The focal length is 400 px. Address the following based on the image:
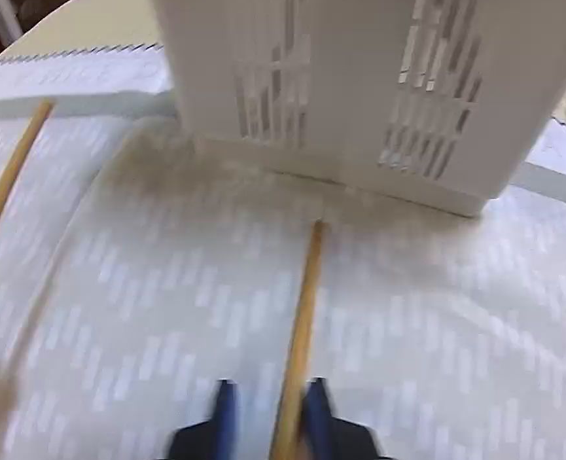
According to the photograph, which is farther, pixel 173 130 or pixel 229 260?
pixel 173 130

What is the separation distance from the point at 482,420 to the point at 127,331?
130 millimetres

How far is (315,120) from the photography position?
13.9cm

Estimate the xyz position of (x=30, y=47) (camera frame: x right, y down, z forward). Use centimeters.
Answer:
(-20.5, -16.4, 26.5)

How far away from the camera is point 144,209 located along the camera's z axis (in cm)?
16.2

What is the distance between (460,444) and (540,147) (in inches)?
6.54

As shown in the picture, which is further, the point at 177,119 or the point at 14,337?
the point at 177,119

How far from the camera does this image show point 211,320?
13.5 centimetres

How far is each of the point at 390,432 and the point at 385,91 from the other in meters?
0.108

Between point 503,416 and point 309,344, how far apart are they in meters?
0.075

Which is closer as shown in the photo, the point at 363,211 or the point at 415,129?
the point at 415,129

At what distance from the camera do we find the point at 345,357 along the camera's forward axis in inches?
5.04

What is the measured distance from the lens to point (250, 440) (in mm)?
113

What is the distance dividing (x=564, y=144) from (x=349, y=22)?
0.173 meters

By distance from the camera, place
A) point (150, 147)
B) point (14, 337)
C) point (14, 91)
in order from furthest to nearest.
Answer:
point (14, 91), point (150, 147), point (14, 337)

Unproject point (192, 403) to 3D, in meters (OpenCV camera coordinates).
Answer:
(-0.029, 0.055, 0.119)

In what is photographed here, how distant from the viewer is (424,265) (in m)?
0.147

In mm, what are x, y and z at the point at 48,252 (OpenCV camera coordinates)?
(-100, 6, 152)

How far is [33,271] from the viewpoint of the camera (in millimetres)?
146

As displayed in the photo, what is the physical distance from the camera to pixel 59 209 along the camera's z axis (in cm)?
16.4

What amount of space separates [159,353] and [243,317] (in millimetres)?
32

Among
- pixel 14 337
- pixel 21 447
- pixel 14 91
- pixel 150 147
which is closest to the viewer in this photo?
pixel 21 447

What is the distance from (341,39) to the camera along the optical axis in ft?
0.355
